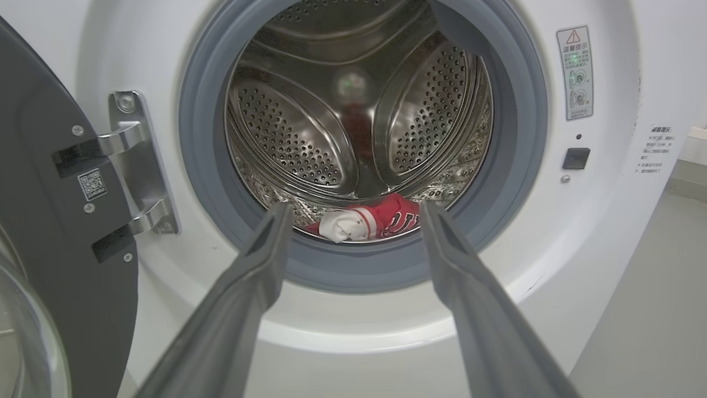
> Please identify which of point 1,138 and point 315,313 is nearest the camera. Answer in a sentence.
That would be point 1,138.
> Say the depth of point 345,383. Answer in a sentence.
It's roughly 45 centimetres from the lens.
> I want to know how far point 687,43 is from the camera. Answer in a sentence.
The camera is 24 centimetres from point 687,43.
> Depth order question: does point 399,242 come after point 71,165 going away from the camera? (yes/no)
Yes
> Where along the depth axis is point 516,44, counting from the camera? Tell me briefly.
About 26 centimetres from the camera.
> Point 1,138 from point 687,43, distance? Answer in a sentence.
I'd say 50 centimetres.
